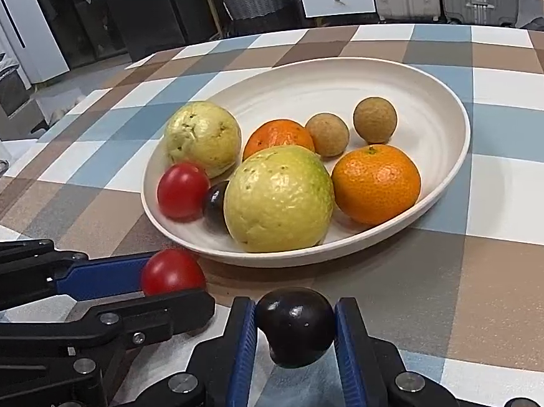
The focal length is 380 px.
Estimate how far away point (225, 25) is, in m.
2.01
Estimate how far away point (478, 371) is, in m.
0.12
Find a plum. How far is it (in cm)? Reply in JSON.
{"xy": [296, 327], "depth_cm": 11.1}
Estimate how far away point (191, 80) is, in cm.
40.0
